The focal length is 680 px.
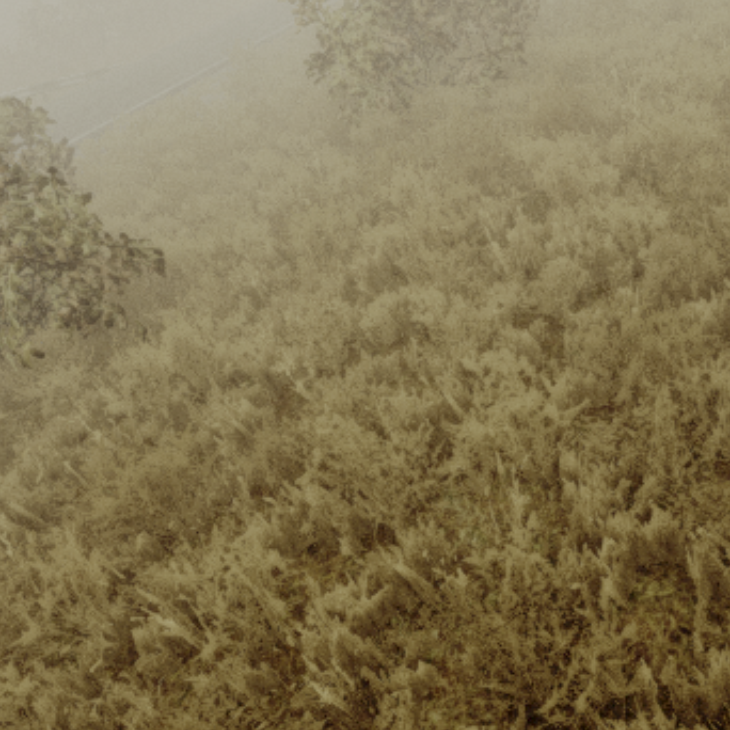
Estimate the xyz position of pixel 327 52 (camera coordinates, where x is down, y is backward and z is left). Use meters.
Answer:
(-4.13, -8.78, 0.46)

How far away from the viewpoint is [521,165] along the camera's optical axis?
5869 mm

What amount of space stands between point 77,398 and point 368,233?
2.79 m

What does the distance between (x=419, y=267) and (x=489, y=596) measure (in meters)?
3.08

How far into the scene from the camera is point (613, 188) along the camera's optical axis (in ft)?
17.6

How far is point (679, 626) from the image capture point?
2871 millimetres

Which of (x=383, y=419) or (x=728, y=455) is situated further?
(x=383, y=419)

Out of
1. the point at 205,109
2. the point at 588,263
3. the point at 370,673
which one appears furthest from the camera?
the point at 205,109

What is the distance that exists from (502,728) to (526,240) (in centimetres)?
328

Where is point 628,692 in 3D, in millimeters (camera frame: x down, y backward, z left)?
(1209, -2543, -990)

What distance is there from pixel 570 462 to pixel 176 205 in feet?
23.3

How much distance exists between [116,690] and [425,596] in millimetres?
1587

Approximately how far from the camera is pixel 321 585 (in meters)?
3.73

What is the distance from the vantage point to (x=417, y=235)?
5.69 metres

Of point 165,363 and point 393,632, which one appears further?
point 165,363

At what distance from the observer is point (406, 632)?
3369 millimetres

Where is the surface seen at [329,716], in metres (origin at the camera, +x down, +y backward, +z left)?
(1.50, -3.11, 0.13)

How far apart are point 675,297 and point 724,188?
881mm

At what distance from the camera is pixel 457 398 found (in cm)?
408

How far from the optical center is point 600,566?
116 inches

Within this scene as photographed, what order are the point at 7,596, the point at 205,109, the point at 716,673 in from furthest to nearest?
the point at 205,109
the point at 7,596
the point at 716,673

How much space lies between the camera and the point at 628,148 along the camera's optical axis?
5.79 m

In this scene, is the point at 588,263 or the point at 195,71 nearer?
the point at 588,263
